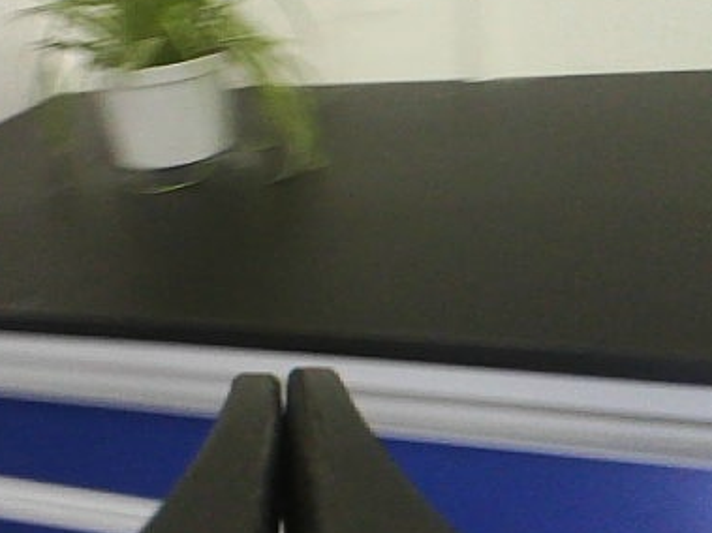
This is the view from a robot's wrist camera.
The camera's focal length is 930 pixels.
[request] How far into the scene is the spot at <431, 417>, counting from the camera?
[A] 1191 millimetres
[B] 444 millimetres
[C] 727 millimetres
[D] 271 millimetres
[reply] C
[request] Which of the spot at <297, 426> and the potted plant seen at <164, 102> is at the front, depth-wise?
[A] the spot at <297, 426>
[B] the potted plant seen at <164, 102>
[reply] A
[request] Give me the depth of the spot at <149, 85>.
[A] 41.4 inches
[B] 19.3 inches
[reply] A
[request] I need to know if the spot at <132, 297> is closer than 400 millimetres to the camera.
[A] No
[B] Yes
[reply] A
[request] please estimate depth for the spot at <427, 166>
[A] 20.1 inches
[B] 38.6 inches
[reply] B
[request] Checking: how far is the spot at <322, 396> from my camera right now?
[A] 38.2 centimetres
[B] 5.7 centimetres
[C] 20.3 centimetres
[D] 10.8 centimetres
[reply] D
